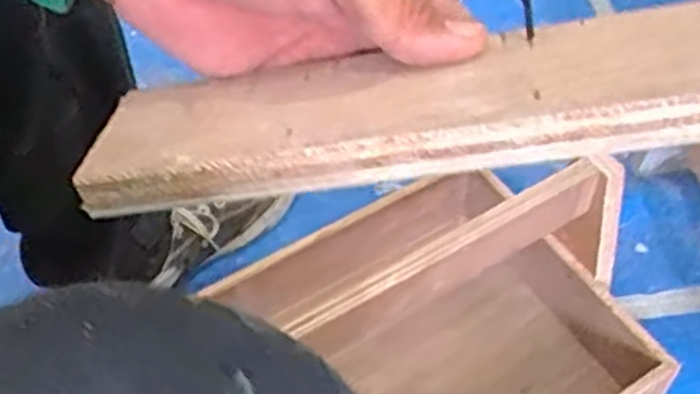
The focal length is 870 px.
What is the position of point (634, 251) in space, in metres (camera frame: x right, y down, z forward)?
(0.280, 0.054, 0.850)

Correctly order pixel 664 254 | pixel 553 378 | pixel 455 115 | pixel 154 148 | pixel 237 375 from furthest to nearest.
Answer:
pixel 664 254 > pixel 553 378 > pixel 154 148 > pixel 455 115 > pixel 237 375

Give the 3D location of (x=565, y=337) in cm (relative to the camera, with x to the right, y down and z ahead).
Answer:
(19.1, 12.5, 77.0)

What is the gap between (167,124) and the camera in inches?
13.05

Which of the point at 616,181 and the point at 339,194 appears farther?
the point at 339,194

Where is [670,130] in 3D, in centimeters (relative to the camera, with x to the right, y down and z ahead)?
(10.0, -2.1, 26.9)

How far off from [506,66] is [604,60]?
0.03 m

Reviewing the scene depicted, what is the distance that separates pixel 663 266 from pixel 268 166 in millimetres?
644

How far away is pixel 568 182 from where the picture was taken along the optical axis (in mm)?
633

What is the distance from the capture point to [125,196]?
0.31m

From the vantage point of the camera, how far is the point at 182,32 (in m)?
0.32

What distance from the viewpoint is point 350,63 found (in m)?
0.34

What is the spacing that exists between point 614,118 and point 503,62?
52 millimetres

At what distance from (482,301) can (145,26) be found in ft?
1.75

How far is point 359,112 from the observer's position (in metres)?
0.30

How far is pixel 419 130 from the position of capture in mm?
282

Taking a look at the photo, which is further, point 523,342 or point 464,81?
point 523,342

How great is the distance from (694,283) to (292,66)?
23.65 inches

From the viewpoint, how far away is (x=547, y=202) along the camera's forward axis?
63.5 cm

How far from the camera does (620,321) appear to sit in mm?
707

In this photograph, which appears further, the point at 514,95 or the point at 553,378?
the point at 553,378

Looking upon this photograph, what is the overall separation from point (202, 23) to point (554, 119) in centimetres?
13.3

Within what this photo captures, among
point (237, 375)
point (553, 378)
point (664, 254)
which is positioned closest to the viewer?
point (237, 375)
